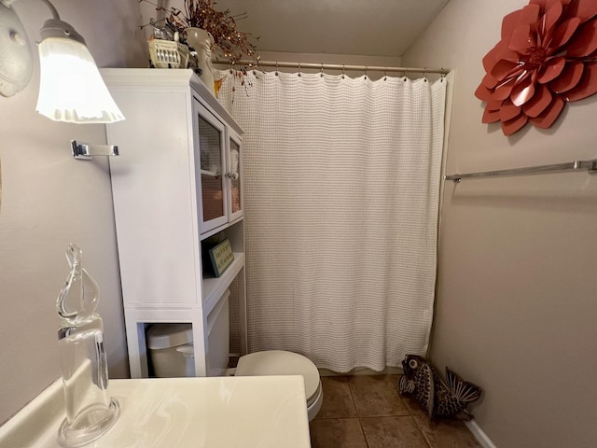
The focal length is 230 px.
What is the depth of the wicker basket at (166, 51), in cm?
64.5
